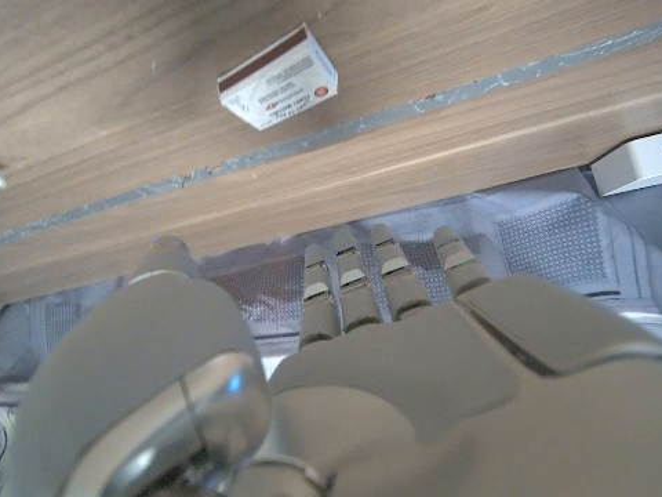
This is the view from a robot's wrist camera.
the matchbox at pixel (279, 79) / point (228, 271) distance:
40.7cm
the matchbox at pixel (279, 79) distance to camera:
15.5cm
point (513, 75) z distance from camera:
21.2cm
point (207, 21) z distance from camera:
13.1cm
point (556, 112) distance from viewpoint:
27.6cm
how much farther point (228, 271) is than point (392, 151):
22.9cm
point (151, 35)/point (298, 280) farther from lens:
point (298, 280)
direct distance point (298, 280)–point (513, 75):
34.2cm
